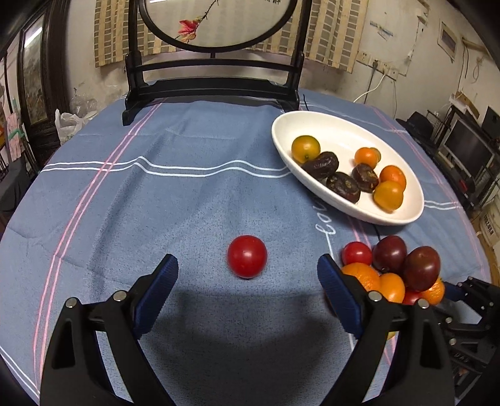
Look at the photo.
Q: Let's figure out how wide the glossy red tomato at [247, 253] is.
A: That'd be about 1.2 in.
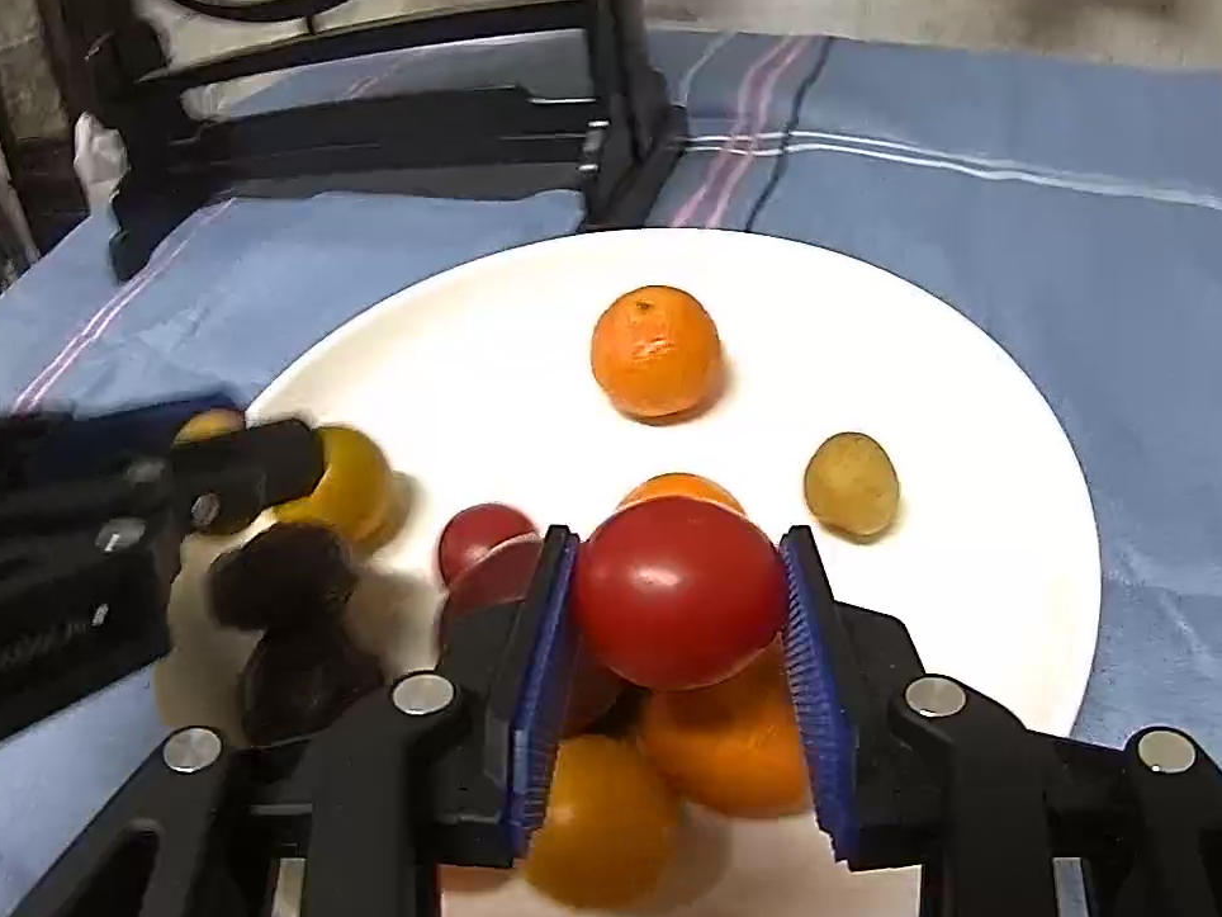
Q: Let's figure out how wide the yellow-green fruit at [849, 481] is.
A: That'd be about 1.0 in.
